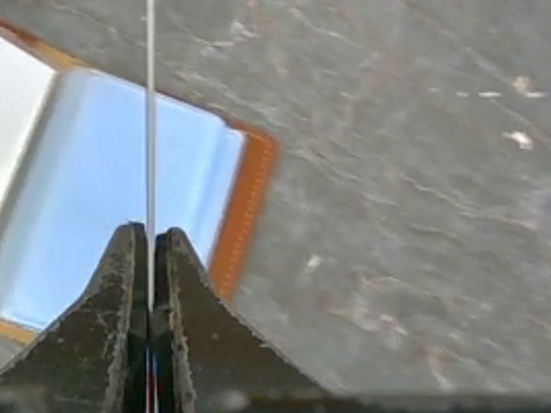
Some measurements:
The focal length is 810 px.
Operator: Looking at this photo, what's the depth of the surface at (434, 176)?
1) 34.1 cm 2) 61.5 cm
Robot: 1
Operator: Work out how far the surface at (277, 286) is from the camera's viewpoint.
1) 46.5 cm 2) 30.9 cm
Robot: 2
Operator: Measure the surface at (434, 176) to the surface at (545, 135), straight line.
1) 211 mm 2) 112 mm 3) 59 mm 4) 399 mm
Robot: 3
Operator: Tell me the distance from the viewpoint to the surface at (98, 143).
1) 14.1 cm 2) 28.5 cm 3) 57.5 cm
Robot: 2
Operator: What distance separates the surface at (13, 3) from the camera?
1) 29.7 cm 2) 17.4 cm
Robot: 1
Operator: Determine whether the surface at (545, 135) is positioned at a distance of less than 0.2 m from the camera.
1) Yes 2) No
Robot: 2
